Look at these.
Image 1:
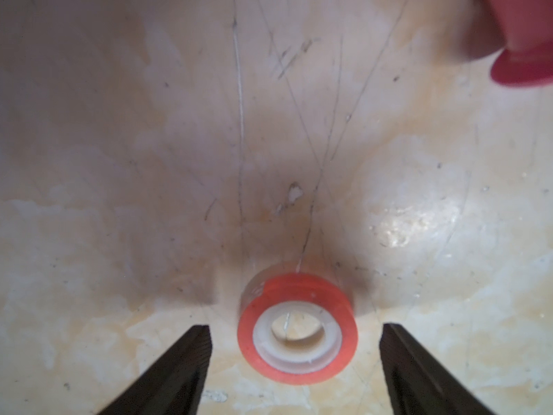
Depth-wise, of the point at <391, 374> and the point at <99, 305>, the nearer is the point at <391, 374>.
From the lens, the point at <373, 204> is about 0.089 m away.
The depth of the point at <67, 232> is 0.107 m.
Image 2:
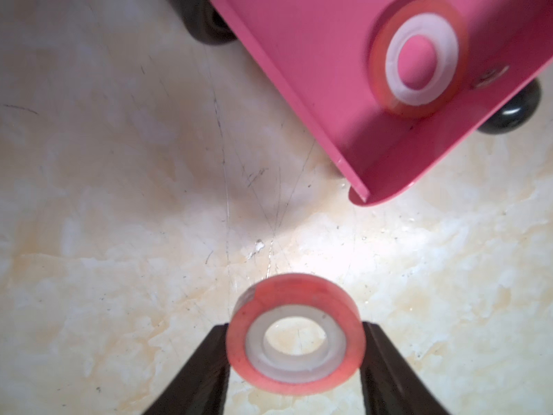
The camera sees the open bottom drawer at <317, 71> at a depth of 0.121 m.
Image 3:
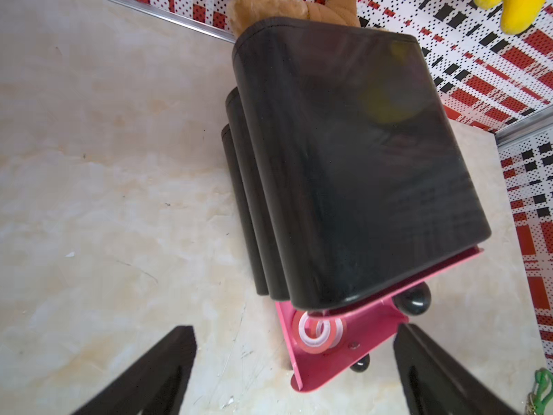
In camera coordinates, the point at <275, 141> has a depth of 0.162 m.
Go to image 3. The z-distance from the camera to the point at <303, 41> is 0.170 m.
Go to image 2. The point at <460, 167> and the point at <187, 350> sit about 0.229 m from each other.
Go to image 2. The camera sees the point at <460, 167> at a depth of 0.145 m.
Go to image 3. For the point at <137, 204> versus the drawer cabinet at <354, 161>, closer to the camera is the drawer cabinet at <354, 161>.
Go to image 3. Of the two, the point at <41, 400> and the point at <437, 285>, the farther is the point at <437, 285>.
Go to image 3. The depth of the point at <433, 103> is 0.200 m.
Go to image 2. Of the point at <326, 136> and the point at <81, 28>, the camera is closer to the point at <326, 136>.
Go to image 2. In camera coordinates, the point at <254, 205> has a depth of 0.153 m.
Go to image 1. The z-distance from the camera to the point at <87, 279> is 0.114 m.
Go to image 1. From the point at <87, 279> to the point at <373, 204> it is 0.132 m.
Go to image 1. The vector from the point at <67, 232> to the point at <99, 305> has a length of 0.036 m.
